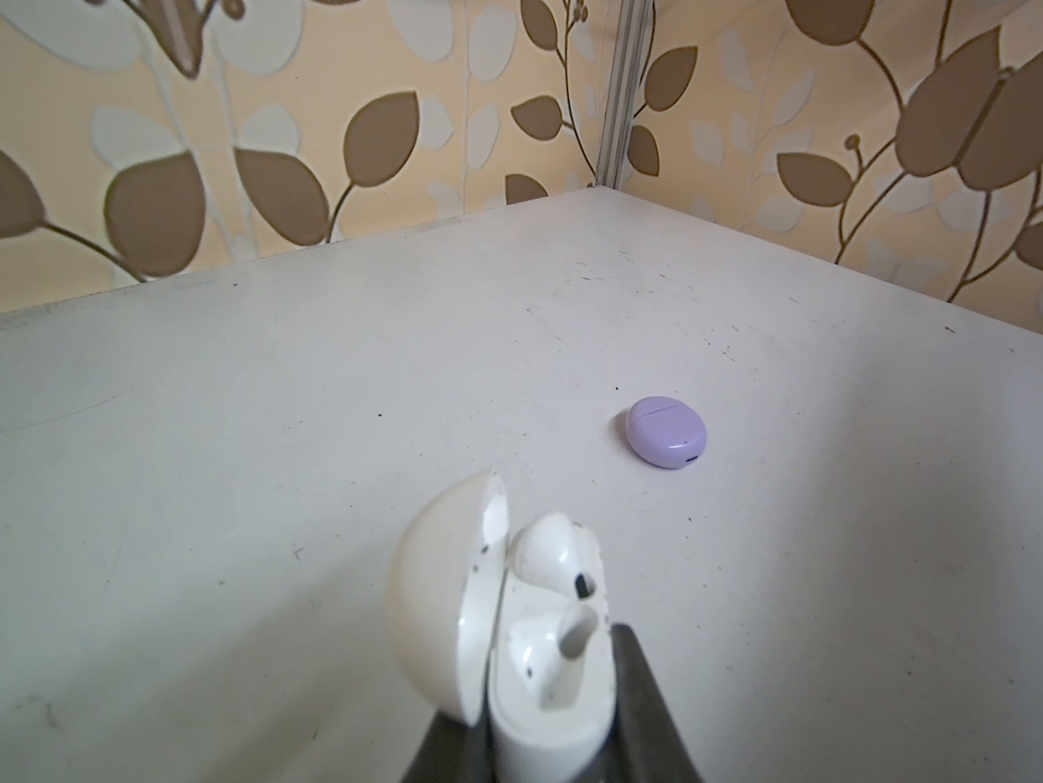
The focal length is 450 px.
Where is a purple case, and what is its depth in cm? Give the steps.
Location: (667, 435)
Endpoints: (636, 403), (694, 460)
Size in pixels = sqrt((694 - 636)^2 + (460 - 403)^2) = 81 px
Physical size ≈ 4.6 cm
Distance from the camera = focal length * physical size / size in pixels = 450 * 4.6 / 81 = 25.6 cm
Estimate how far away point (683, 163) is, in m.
0.739
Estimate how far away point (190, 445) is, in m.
0.240
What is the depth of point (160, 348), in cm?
30.2
